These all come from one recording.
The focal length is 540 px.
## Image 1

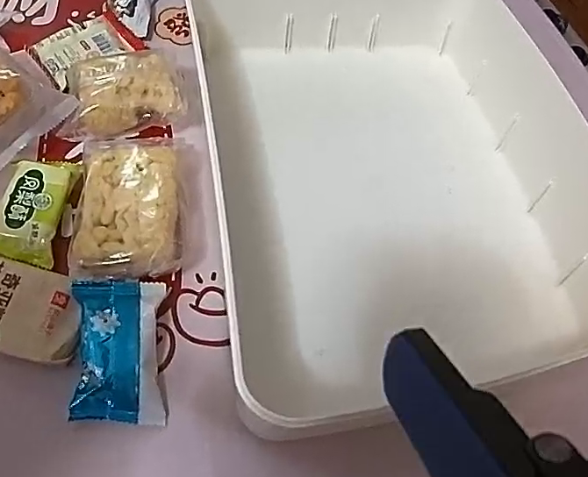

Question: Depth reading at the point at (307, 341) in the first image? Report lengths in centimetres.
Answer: 30.5 centimetres

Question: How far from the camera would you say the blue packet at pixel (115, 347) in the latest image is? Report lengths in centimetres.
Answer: 26.5 centimetres

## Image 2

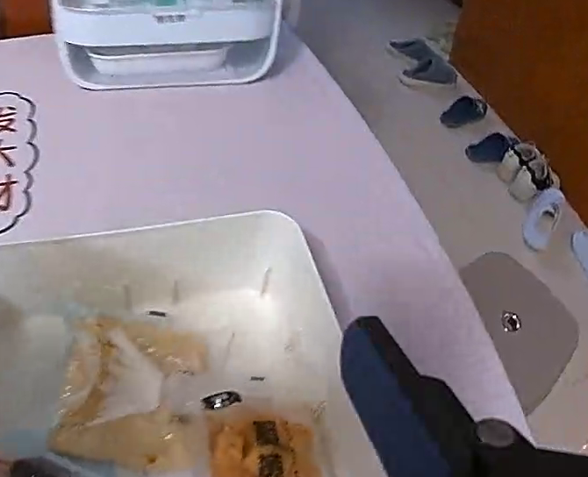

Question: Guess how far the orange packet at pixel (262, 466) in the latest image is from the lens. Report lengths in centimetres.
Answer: 30.0 centimetres

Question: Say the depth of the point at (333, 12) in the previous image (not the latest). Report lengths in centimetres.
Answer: 40.6 centimetres

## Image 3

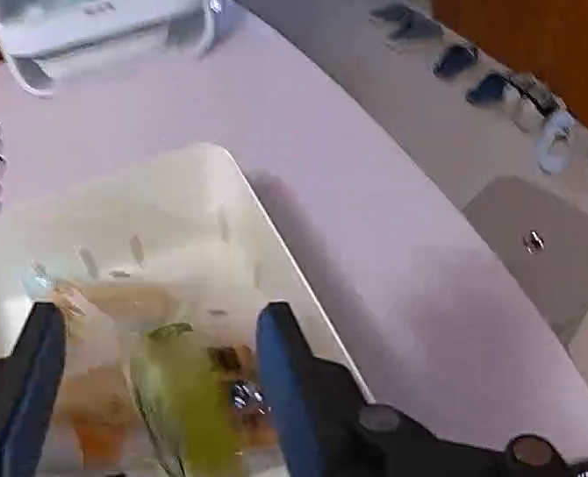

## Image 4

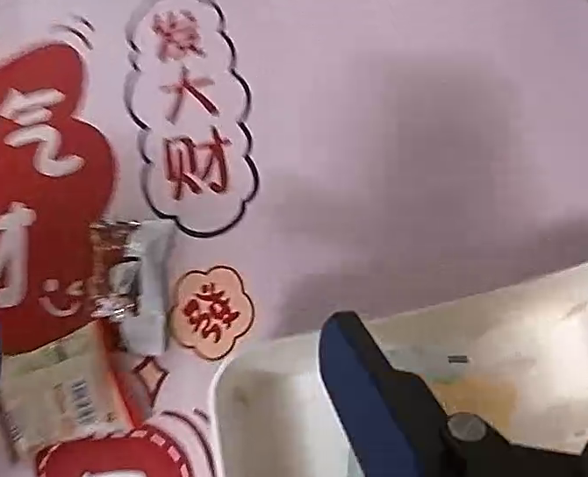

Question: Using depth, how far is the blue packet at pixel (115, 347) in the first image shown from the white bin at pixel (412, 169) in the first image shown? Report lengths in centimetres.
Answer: 23.7 centimetres

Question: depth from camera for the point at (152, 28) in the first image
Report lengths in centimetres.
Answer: 42.7 centimetres

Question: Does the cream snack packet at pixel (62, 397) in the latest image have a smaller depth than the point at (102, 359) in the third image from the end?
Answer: Yes

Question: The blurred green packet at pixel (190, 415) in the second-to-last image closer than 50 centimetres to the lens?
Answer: Yes

